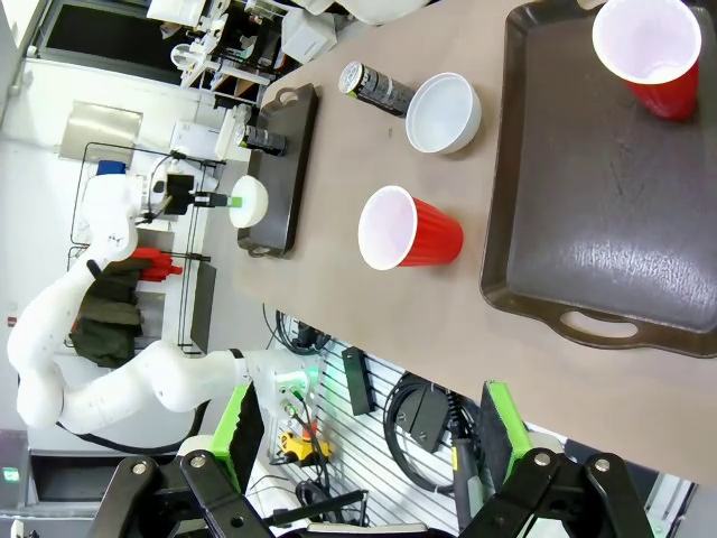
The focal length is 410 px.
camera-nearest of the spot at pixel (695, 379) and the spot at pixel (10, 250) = the spot at pixel (695, 379)
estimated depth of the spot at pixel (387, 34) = 65.7 cm
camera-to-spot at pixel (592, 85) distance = 36.6 cm
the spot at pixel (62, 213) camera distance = 318.0 cm
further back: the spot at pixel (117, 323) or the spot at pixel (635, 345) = the spot at pixel (117, 323)
